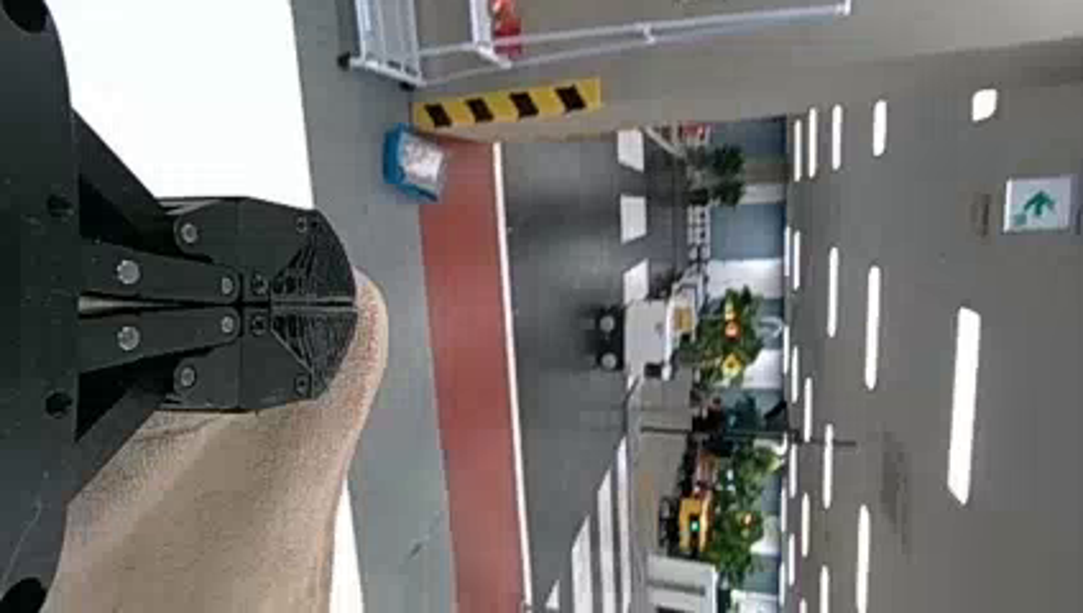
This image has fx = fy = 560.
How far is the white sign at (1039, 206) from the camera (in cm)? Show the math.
Actual size ~ 22.1 cm
Edges: (1039, 180), (1039, 231)
Apparent size = 231 - 180 = 51 px
Depth = focal length * actual size / apparent size = 560 * 22.1 / 51 = 242.7 cm
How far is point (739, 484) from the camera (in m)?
12.777
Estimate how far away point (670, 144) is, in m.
11.591
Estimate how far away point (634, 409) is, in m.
7.147
